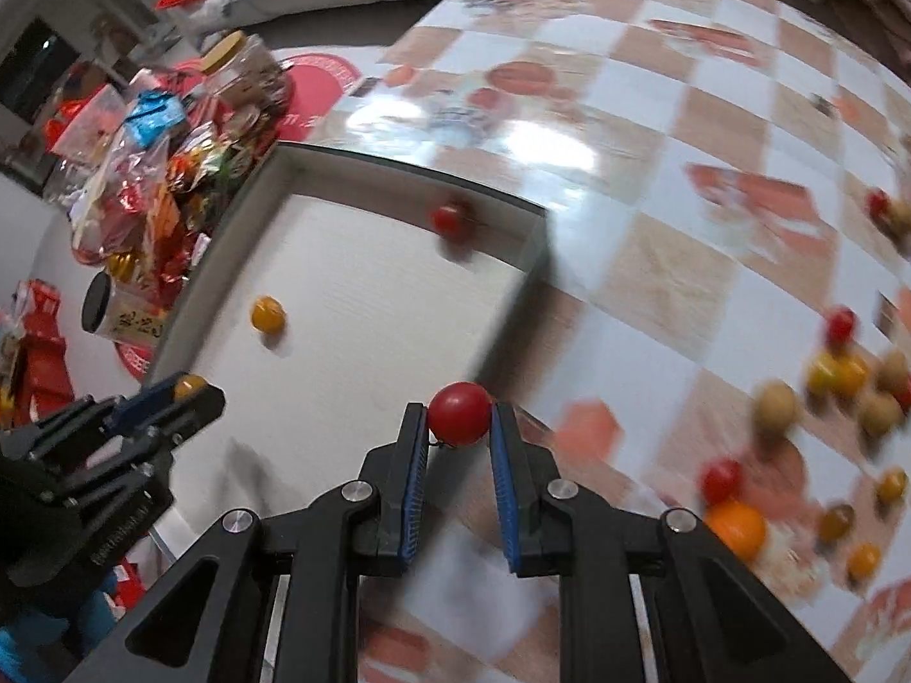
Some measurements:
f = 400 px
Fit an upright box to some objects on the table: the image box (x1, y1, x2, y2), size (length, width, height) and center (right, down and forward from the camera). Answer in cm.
brown round fruit: [250, 296, 286, 335], [2.1, 1.8, 2.4], [-11.3, -1.3, 22.9] cm

